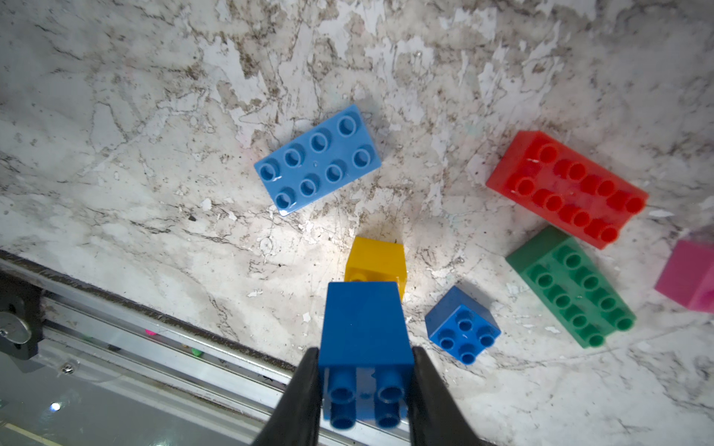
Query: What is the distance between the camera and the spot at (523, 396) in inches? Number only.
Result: 7.4
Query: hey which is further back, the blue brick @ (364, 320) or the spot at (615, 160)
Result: spot at (615, 160)
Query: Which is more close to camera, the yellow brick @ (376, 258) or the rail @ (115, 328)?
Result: yellow brick
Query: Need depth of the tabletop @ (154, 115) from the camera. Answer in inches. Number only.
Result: 6.1
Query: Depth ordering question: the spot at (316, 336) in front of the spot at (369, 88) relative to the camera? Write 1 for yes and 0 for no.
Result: 0
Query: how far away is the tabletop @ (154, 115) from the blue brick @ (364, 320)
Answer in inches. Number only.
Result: 6.8
